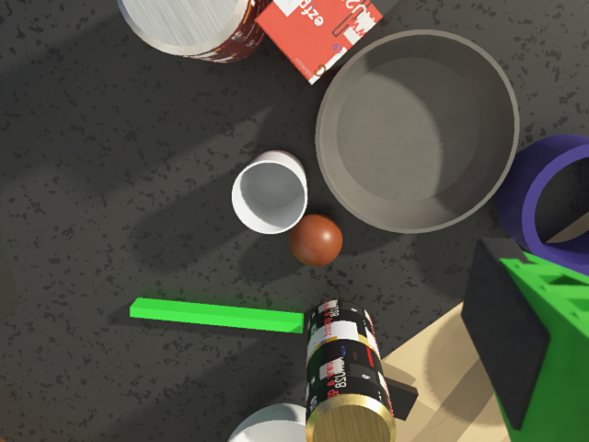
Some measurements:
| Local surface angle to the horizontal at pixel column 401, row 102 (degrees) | 0 |
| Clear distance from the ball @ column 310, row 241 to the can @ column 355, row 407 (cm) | 3.8 |
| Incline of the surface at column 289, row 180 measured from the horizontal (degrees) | 0 |
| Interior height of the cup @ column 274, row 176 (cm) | 5.9 |
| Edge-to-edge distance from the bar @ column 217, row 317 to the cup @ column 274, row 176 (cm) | 8.8 |
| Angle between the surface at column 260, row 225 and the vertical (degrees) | 2 |
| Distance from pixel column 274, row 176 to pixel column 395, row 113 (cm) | 10.0 |
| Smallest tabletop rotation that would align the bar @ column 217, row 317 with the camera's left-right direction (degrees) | 5 |
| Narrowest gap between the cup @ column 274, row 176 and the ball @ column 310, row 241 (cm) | 0.9 |
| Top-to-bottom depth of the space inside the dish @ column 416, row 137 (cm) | 3.1 |
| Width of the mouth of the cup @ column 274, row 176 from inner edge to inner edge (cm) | 4.6 |
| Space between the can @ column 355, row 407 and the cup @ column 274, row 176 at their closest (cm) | 8.4 |
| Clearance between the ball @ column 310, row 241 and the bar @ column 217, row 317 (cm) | 5.2 |
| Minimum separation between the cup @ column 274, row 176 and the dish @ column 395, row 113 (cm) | 1.2 |
